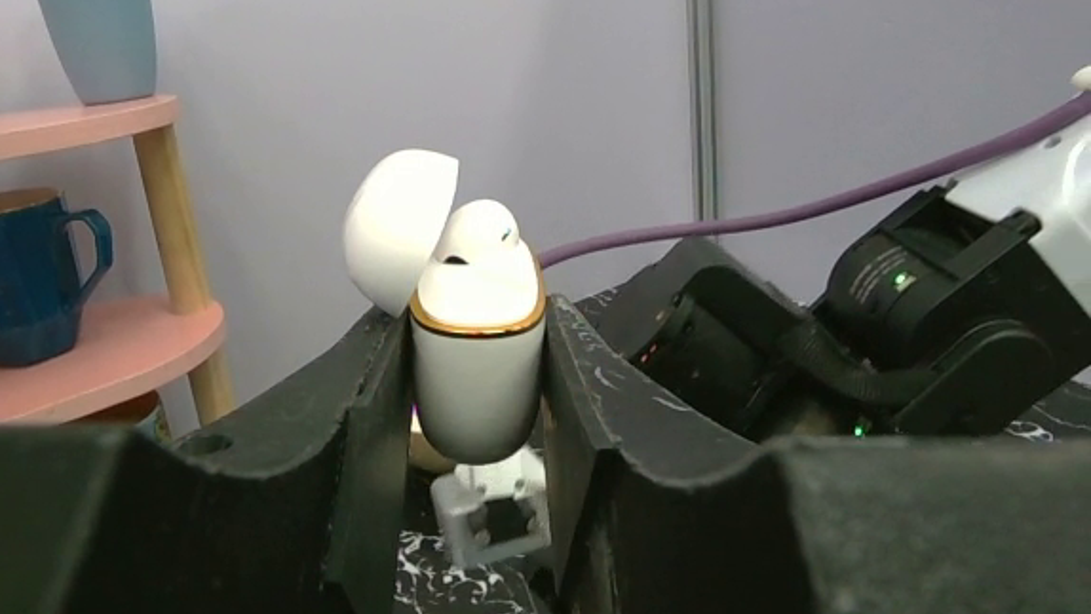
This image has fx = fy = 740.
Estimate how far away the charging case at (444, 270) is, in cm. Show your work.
Actual size ≈ 5.3 cm
Opposite edges: (392, 154), (523, 444)
Size in pixels = sqrt((523 - 392)^2 + (444 - 154)^2) = 318 px
Depth = focal length * actual size / size in pixels = 740 * 5.3 / 318 = 12.3 cm
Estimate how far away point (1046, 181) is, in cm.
26.2
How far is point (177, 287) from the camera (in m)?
0.569
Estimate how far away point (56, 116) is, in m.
0.476
